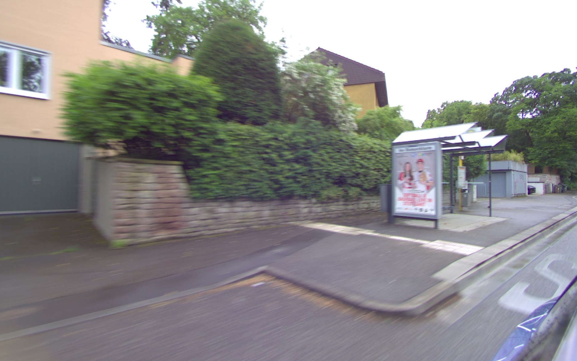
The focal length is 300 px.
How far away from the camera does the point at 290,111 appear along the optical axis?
1046 cm

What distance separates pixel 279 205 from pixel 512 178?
2559 centimetres

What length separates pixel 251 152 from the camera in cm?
787

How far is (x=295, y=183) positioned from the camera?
28.5ft

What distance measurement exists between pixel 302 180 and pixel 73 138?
19.2ft

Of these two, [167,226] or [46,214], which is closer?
[167,226]

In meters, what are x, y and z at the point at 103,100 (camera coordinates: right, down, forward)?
(-3.67, -1.52, 5.93)

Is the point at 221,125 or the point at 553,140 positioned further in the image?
the point at 553,140

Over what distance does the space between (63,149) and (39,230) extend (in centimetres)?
331

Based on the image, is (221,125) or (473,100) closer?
(221,125)

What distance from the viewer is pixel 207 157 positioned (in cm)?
712

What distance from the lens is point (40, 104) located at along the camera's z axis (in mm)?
9033

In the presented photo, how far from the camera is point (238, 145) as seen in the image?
25.1ft

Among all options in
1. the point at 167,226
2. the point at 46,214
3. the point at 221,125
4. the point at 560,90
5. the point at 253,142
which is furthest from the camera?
the point at 560,90

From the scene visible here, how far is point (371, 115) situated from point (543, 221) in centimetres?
671

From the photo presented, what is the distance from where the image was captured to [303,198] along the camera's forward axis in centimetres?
938

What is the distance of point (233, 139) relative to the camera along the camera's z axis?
7.58 m

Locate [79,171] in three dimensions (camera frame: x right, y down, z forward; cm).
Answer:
(-681, -28, 975)

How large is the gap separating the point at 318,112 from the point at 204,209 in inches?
233

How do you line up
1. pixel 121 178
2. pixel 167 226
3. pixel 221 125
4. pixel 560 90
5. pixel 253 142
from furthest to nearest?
1. pixel 560 90
2. pixel 253 142
3. pixel 221 125
4. pixel 167 226
5. pixel 121 178

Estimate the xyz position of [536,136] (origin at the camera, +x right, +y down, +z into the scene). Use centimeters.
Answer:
(3928, -664, 4823)

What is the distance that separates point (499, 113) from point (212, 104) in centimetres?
5369

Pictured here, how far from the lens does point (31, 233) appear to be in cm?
690
